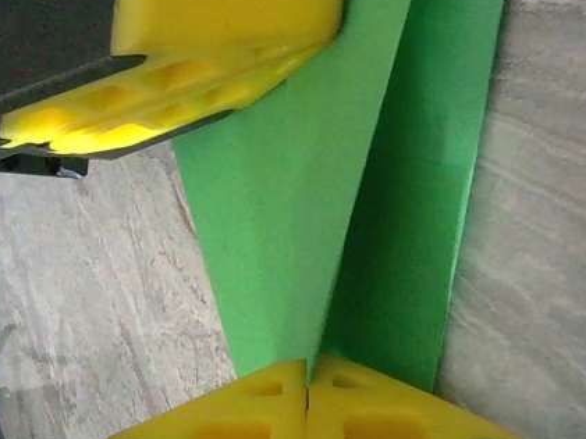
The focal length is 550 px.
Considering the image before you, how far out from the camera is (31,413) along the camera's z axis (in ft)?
0.912

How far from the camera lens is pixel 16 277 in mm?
314

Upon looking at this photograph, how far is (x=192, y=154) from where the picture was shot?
0.139 meters

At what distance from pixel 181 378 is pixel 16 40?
10.4cm

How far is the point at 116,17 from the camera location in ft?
0.243

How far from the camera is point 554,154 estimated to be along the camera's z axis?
0.071m

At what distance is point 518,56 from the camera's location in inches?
2.93

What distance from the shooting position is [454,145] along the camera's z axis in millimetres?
82

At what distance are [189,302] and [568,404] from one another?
0.101m

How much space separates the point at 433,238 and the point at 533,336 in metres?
0.020

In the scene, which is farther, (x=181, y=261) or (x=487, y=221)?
(x=181, y=261)

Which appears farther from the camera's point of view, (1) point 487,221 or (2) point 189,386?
(2) point 189,386

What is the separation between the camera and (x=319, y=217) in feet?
0.345

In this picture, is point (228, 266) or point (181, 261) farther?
point (181, 261)

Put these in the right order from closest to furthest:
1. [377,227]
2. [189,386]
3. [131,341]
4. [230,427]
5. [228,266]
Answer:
[230,427]
[377,227]
[228,266]
[189,386]
[131,341]

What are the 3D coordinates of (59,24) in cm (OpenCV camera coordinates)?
(-3.3, -2.8, 7.5)

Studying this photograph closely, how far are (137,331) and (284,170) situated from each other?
3.66 inches

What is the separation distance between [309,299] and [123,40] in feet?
0.193

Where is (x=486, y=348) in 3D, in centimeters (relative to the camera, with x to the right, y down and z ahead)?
(2.8, 1.9, 7.9)

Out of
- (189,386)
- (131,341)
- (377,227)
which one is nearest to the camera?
(377,227)

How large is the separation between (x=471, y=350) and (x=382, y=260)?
0.068ft

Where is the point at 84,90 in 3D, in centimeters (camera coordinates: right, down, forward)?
(-3.2, -2.0, 8.3)

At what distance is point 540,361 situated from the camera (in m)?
0.073
